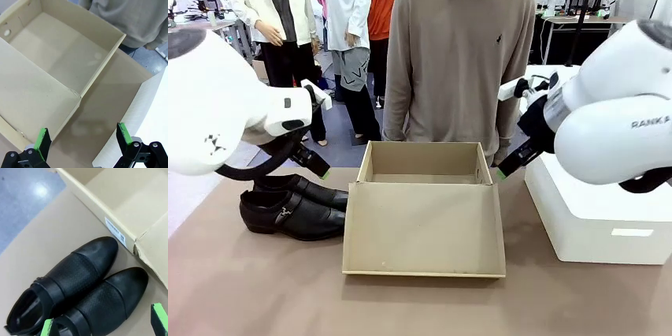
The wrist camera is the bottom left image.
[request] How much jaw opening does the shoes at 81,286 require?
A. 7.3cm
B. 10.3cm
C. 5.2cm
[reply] A
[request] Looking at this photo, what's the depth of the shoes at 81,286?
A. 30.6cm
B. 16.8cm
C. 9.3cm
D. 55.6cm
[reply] A
